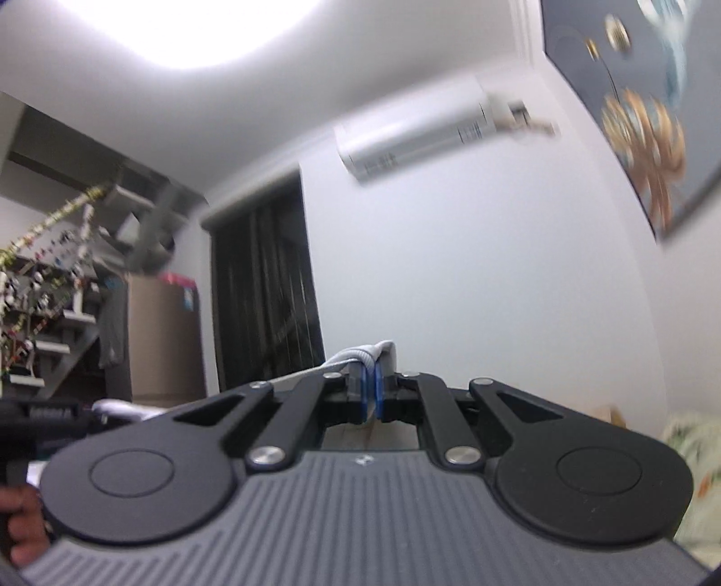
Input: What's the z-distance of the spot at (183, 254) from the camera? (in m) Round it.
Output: ~2.4 meters
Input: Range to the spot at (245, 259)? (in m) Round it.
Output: ~2.2 meters
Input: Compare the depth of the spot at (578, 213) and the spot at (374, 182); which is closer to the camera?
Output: the spot at (578, 213)
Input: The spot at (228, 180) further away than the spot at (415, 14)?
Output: yes
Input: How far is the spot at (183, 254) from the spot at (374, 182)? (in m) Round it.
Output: ~1.6 meters
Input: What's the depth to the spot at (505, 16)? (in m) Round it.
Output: ~1.2 meters
